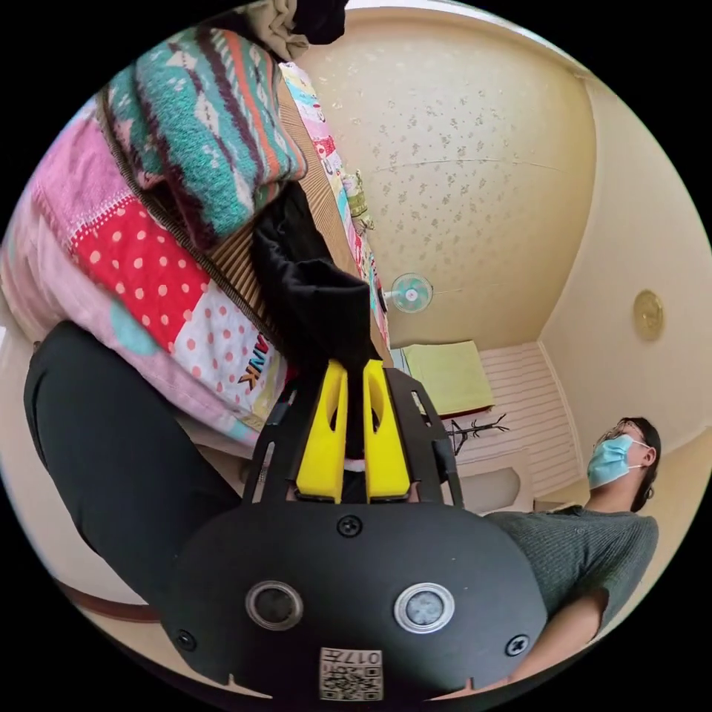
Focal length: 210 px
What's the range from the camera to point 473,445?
Point 473,445 lies at roughly 2817 millimetres from the camera.
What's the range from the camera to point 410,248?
Point 410,248 lies at roughly 2107 millimetres from the camera.
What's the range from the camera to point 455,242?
Point 455,242 lies at roughly 2006 millimetres from the camera.
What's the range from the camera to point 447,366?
Point 447,366 lies at roughly 3236 millimetres from the camera.
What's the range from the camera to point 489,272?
Point 489,272 lies at roughly 2282 millimetres from the camera.
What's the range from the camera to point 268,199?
Point 268,199 lies at roughly 260 millimetres from the camera.
